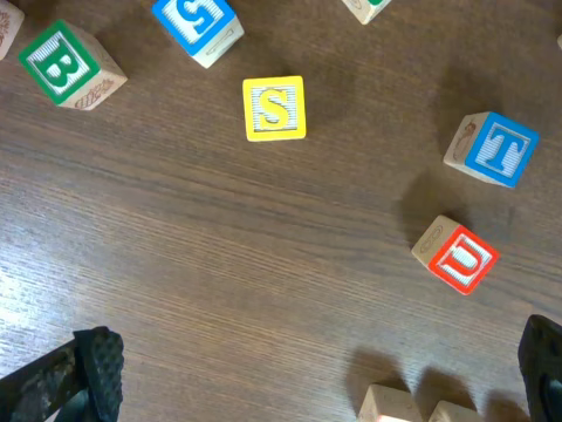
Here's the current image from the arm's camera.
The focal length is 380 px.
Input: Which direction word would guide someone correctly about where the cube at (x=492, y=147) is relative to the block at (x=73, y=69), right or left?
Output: Right.
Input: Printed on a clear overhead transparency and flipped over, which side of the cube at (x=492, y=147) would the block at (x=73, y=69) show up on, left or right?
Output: Right.
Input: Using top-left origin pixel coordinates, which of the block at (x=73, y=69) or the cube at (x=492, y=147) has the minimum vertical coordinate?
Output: The block.
